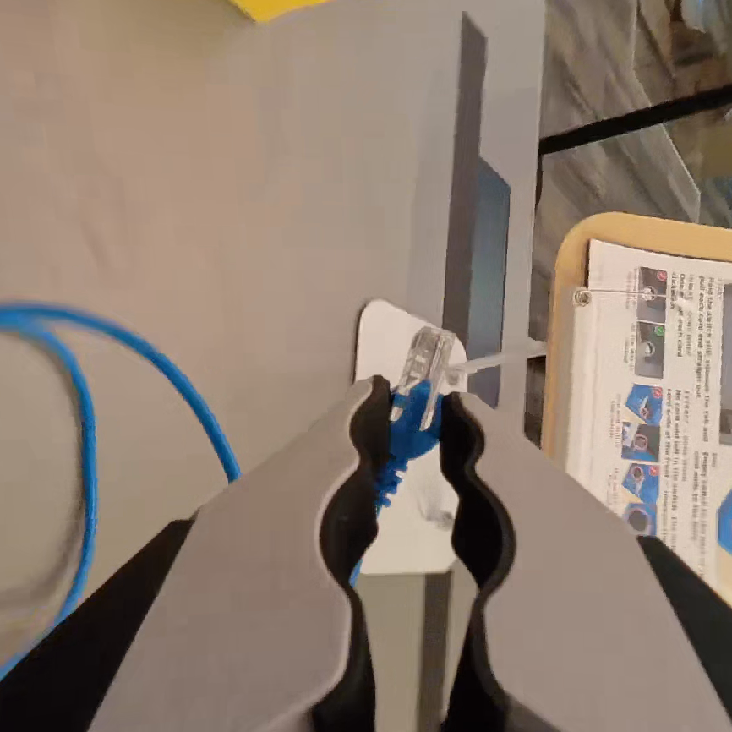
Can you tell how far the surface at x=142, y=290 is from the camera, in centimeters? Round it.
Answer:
42 cm.
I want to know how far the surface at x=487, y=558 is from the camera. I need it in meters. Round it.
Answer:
0.09 m.
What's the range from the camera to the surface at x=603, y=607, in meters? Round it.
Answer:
0.08 m.
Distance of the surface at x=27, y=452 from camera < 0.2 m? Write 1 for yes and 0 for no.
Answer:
0
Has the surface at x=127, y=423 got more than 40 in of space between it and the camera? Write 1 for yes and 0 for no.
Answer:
0
